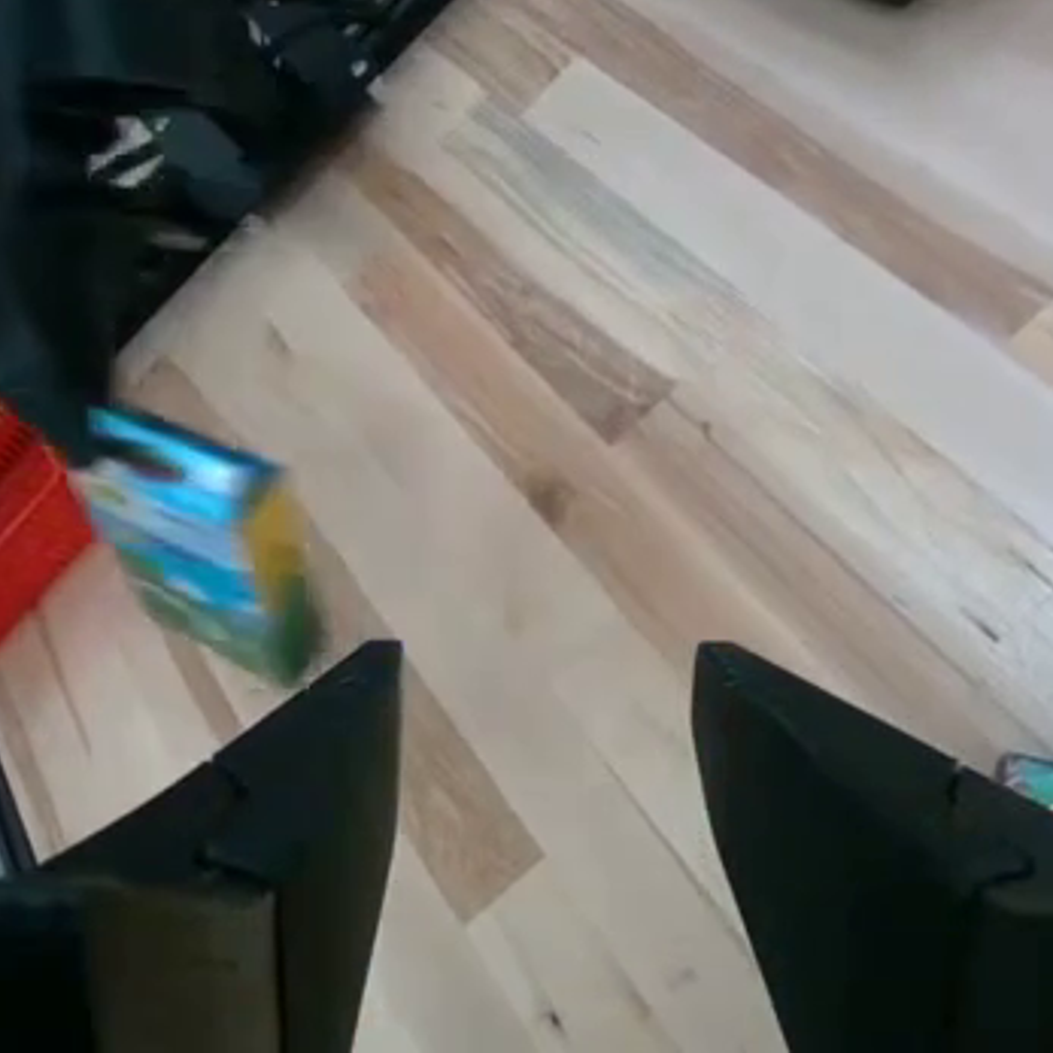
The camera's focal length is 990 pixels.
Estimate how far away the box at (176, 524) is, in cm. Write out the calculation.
Physical size ≈ 8.4 cm
Edges: (78, 476), (311, 592)
Size in pixels = sqrt((311 - 78)^2 + (592 - 476)^2) = 260 px
Distance from the camera = focal length * physical size / size in pixels = 990 * 8.4 / 260 = 32.0 cm
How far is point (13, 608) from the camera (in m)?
0.567
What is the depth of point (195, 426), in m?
0.562
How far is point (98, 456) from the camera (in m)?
0.302
